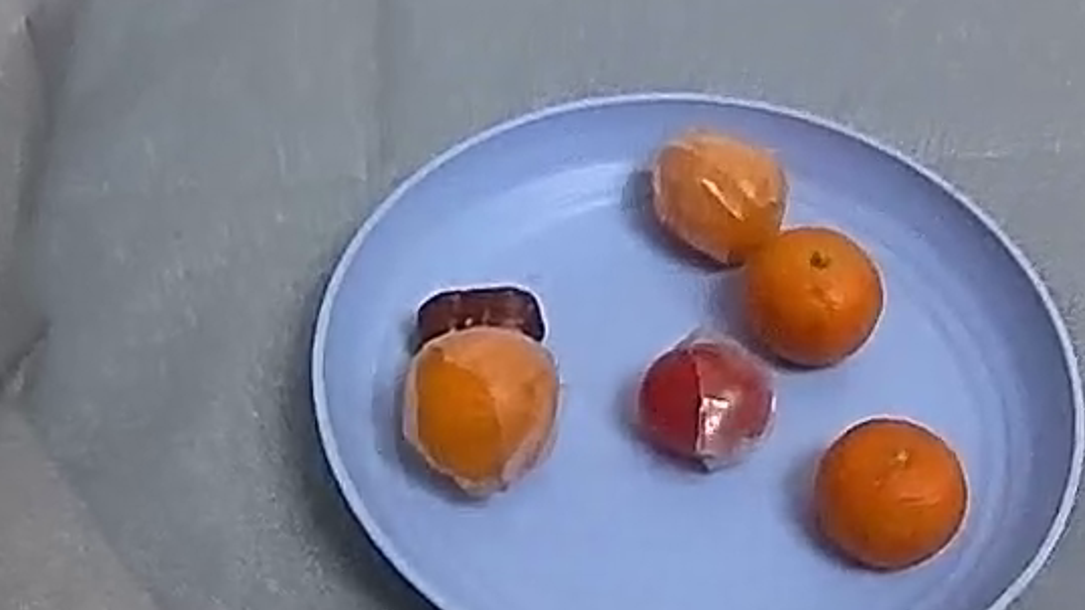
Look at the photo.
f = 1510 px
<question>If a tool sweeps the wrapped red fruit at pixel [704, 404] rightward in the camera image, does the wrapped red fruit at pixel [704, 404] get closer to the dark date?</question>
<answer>no</answer>
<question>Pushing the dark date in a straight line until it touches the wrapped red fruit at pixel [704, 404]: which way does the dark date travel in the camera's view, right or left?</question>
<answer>right</answer>
